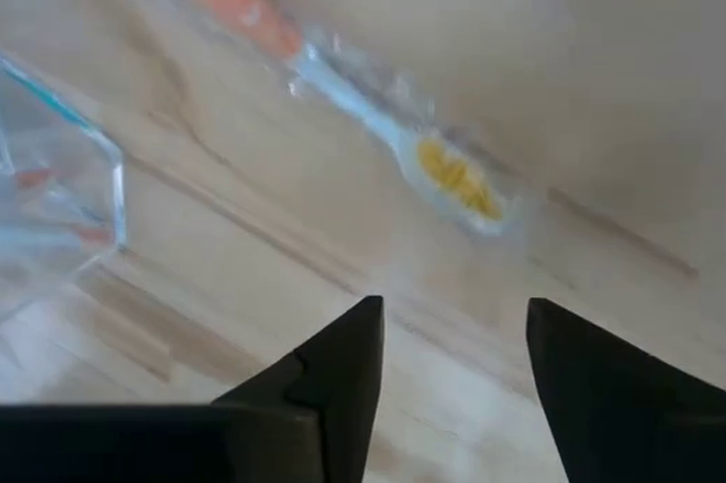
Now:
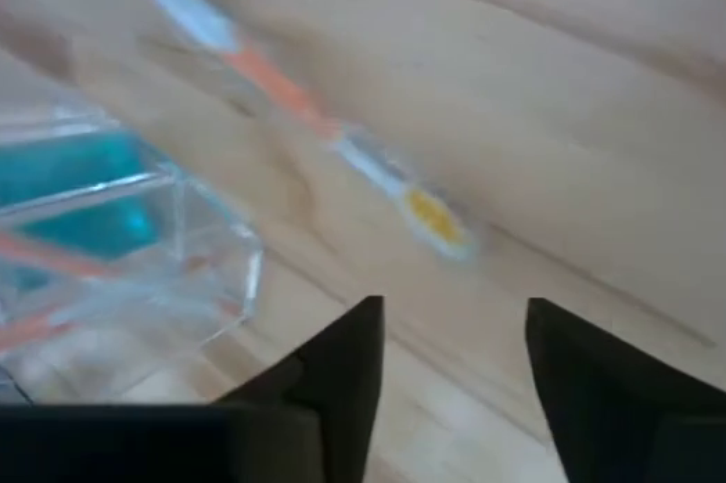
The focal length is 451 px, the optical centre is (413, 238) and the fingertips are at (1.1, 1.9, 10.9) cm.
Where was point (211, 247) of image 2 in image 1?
[53, 158]
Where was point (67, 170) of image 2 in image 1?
out of view
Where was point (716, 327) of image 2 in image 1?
[707, 256]
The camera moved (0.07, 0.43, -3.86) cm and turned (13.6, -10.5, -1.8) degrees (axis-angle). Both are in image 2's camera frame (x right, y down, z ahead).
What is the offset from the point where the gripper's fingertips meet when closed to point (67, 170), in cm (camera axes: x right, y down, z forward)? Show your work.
Same point in image 1: out of view, so can't triangulate
Depth by eye: about 23.2 cm
Right of the camera: about -18.0 cm
Down from the camera: about -3.5 cm
From the fingertips = (right, down, depth) - fingertips = (-18.0, -3.5, 23.2) - (1.1, 1.9, 10.9) = (-19.1, -5.4, 12.3) cm
Between the fingers? no
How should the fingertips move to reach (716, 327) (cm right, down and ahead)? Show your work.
Same point in image 1: (707, 256)
Lens distortion: small
Corrected for the turn = (707, 256) rotated by (-13.6, 10.5, 1.8) degrees = (858, 392)
Parallax in x = 858 - 716 = 142 px
Pixels from centre = 858 - 413 = 445 px
Depth = (focal length * move right - pixels from centre * move ahead) / parallax = (451 * 0.07 - 445 * (-3.86)) / 142 = (31.57 - (-1717.7)) / 142 = 1749.27 / 142 = 12.3 cm
Right of the camera: about 8.4 cm
Down from the camera: about 2.5 cm
From the fingertips = (right, down, depth) - fingertips = (8.4, 2.5, 12.3) - (1.1, 1.9, 10.9) = (7.3, 0.6, 1.4) cm
Between the fingers? no
